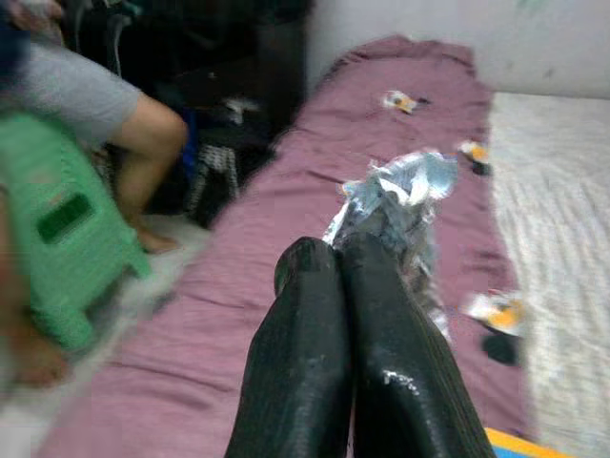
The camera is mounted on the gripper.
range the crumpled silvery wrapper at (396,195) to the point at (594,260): 64.5 cm
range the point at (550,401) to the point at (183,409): 38.8 cm
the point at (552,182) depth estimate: 77.8 cm
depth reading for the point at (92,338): 98.4 cm
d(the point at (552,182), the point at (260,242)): 60.1 cm
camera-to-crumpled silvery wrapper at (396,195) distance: 10.8 cm
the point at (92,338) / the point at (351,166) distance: 77.3 cm
